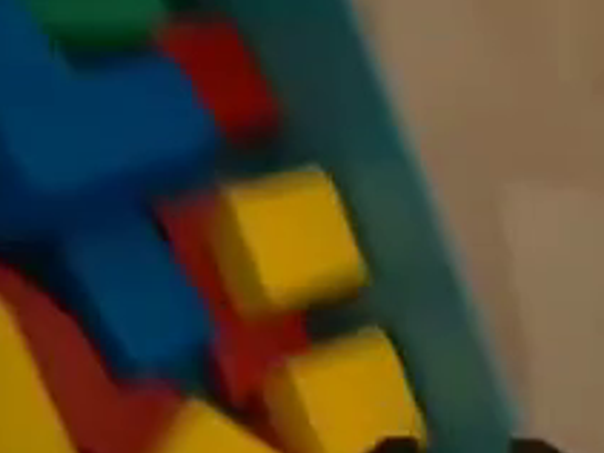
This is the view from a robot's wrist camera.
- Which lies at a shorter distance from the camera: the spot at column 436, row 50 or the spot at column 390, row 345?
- The spot at column 390, row 345.
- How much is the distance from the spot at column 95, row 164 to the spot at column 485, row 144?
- About 0.167 meters.
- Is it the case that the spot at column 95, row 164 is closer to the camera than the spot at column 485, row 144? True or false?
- True.
